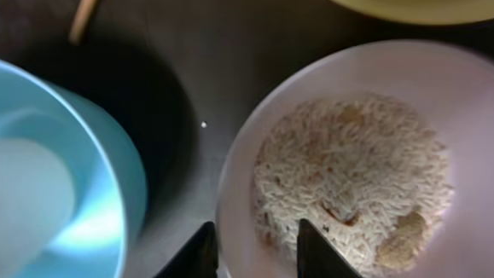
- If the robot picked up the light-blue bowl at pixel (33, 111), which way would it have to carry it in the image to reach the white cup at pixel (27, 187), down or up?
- Down.
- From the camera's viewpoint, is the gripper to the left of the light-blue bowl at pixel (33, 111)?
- Nope.
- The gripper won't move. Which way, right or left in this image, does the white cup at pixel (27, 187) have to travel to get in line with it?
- Right.
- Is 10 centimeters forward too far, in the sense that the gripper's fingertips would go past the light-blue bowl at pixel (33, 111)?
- Yep.
